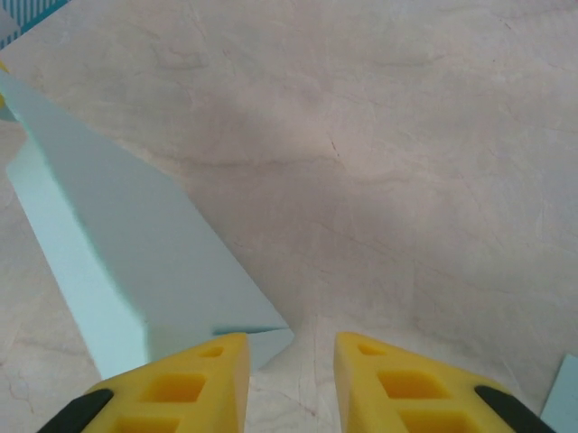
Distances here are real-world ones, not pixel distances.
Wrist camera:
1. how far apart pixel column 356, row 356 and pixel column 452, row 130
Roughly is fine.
0.26 m
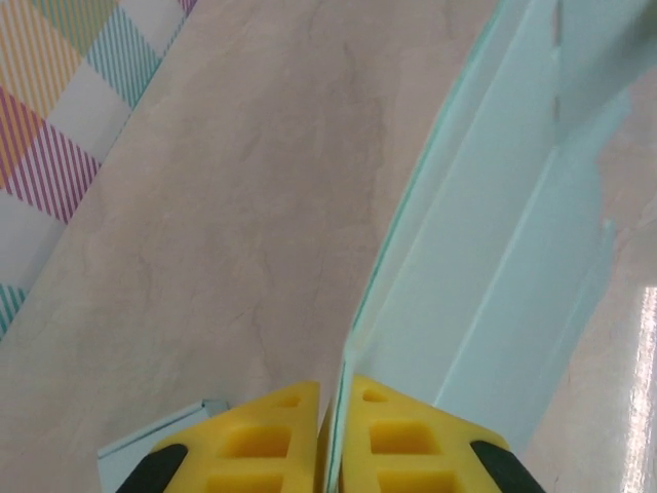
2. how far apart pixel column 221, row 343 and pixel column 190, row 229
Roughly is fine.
0.13 m
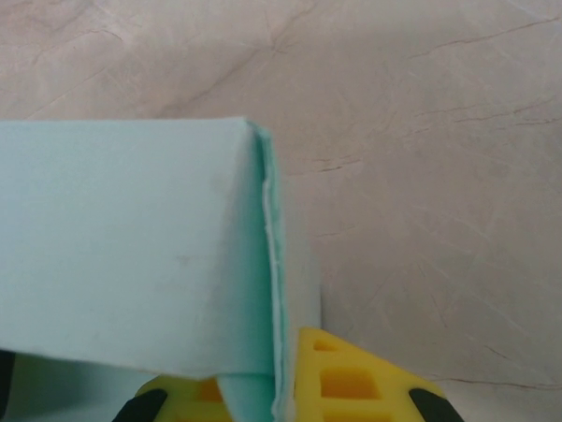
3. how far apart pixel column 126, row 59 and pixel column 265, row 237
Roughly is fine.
0.22 m
